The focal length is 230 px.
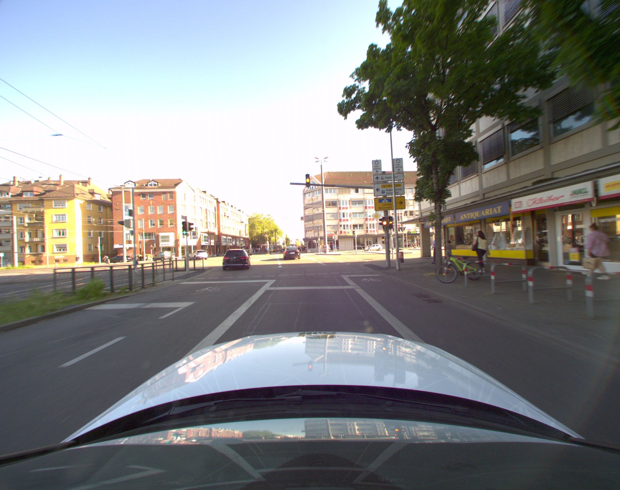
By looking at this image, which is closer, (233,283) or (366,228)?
(233,283)

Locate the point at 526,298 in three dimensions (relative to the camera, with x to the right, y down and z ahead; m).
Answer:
(4.87, 1.25, 5.33)

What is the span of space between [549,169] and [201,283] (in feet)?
48.2

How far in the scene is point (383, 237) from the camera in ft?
196

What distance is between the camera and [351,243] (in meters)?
58.8

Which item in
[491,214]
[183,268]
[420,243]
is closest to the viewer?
[491,214]

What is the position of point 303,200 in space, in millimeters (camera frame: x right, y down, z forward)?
(-2896, -11359, 62133)

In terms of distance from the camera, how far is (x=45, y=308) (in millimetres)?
5471

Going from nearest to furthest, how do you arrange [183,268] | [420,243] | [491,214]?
[491,214] < [183,268] < [420,243]

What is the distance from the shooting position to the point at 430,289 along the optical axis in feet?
23.4

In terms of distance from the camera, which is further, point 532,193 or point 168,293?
point 532,193

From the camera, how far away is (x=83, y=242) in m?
53.9

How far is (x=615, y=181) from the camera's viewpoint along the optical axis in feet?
19.9

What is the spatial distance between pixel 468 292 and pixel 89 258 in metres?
75.5

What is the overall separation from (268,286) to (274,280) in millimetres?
1506

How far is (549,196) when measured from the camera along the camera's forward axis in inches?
306

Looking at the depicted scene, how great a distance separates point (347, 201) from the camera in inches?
2300

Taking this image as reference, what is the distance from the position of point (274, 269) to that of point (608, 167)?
14.5 m

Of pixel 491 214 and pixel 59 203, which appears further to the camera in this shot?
pixel 59 203

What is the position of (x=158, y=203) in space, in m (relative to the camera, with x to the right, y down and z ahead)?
(-37.10, -9.50, 55.10)

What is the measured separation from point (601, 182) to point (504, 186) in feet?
17.8

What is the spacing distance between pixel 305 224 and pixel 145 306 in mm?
56247

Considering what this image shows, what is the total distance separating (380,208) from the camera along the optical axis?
14.9 m
